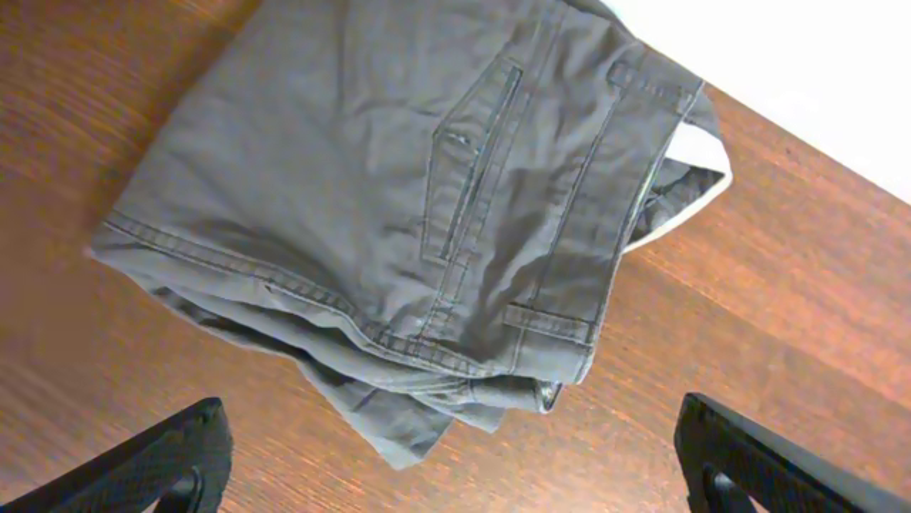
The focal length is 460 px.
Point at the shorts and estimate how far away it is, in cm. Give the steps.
Pixel: (385, 214)
Edges: (232, 42), (603, 321)
Apparent span = √((603 - 232)² + (321 - 42)²) = 464 px
Physical span ≈ 25.4 cm
Depth = focal length × physical span / apparent span = 460 × 25.4 / 464 = 25.2 cm
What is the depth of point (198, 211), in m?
0.24
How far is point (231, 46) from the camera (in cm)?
25.9
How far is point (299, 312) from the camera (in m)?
0.24
